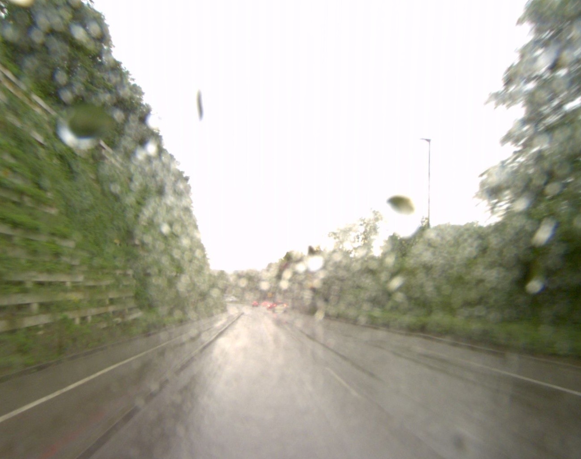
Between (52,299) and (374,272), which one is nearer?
(52,299)

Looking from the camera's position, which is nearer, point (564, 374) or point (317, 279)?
point (564, 374)

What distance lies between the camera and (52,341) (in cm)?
888

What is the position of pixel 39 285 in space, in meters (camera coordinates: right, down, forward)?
(-7.04, 1.52, 10.64)

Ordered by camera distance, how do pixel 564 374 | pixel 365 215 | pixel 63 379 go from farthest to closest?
pixel 365 215, pixel 564 374, pixel 63 379

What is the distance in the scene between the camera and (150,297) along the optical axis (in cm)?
2216

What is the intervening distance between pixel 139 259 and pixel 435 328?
15.3m

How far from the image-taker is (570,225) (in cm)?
799

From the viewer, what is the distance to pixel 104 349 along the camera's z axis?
11.1 meters

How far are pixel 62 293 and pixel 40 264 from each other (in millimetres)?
1276

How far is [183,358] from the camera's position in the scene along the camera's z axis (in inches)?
406

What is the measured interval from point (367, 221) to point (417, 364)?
26.1 metres

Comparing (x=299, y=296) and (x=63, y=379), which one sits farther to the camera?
(x=299, y=296)

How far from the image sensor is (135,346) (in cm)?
1284

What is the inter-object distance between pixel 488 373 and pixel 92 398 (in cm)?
789

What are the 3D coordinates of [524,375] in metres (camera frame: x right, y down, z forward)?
(4.73, 3.01, 8.36)

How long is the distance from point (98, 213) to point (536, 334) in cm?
1684

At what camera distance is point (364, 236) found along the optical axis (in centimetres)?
3685

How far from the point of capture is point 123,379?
296 inches

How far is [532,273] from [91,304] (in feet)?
48.1

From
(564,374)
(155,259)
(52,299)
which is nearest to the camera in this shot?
(564,374)

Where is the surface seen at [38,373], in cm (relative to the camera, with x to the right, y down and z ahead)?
(-513, 286, 740)

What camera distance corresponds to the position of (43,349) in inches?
345
